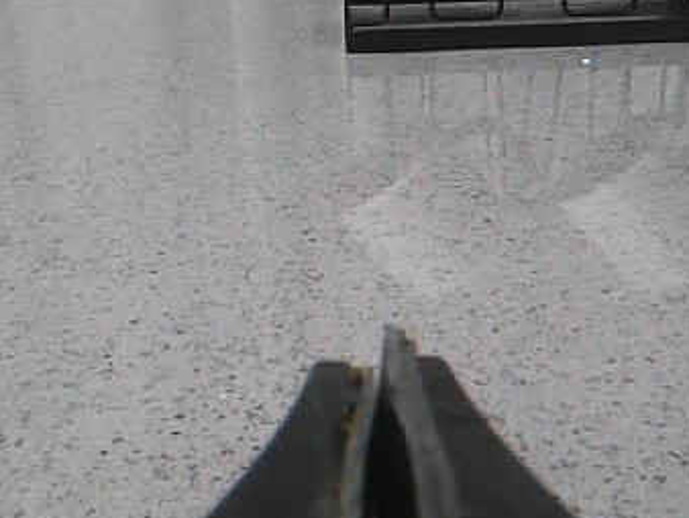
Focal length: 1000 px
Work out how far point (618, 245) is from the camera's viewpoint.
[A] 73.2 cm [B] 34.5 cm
B
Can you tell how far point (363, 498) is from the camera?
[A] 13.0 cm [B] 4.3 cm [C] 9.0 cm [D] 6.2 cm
C
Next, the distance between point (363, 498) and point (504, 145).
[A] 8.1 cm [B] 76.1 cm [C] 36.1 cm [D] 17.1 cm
C
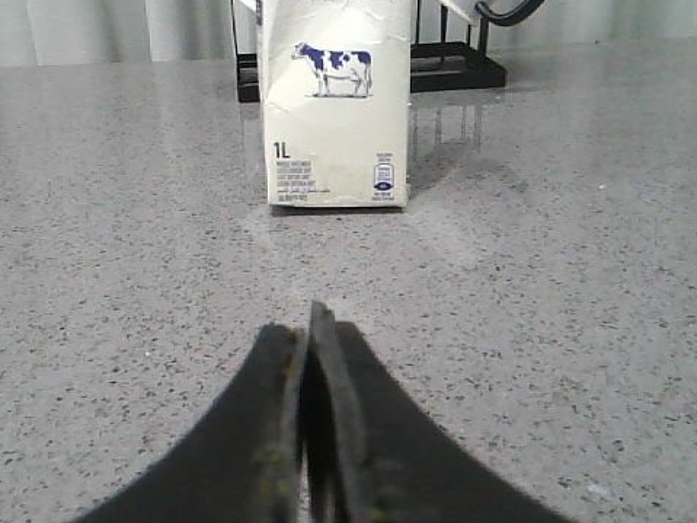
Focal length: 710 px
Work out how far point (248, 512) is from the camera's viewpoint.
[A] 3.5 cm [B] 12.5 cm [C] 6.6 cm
C
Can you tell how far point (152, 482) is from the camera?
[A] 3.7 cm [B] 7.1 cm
B
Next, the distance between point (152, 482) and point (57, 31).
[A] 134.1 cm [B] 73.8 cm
B
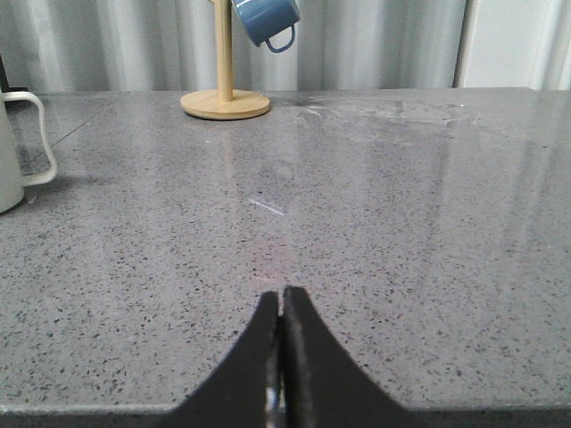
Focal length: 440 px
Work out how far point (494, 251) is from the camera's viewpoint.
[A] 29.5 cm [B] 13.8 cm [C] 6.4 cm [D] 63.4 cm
A
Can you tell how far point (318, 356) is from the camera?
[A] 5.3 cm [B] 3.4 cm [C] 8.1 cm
C
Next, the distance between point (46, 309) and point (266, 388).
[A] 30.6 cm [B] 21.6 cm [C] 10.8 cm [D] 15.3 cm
B
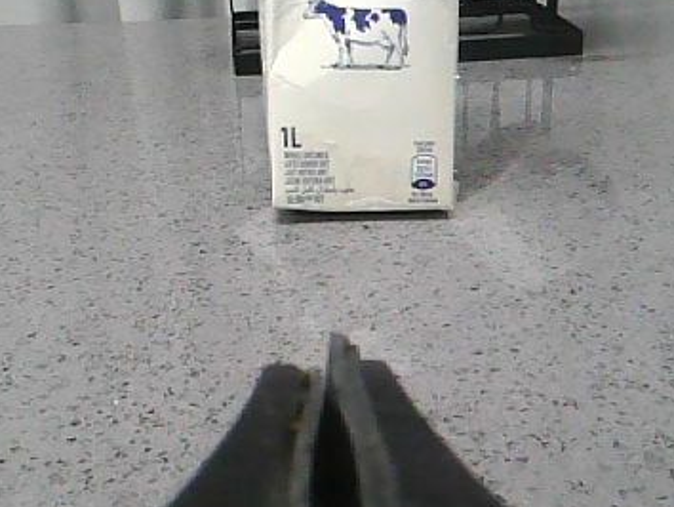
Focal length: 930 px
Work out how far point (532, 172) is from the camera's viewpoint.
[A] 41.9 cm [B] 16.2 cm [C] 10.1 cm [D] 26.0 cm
A
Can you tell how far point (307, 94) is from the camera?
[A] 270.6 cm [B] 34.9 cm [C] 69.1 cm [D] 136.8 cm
B
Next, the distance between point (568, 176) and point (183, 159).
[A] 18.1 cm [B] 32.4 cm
A
